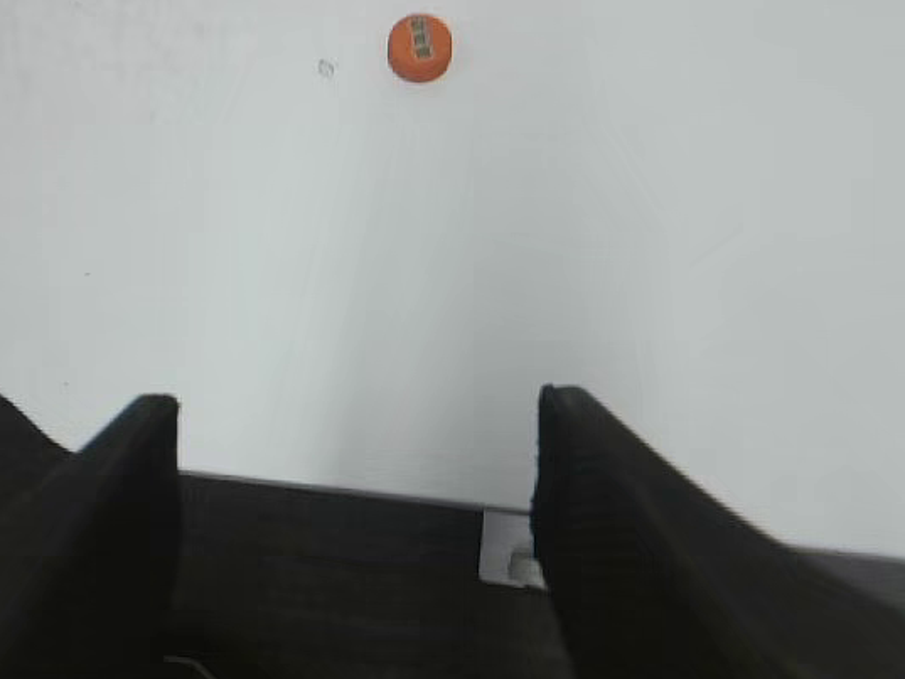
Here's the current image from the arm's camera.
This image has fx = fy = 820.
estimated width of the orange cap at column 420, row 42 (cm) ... 2.9
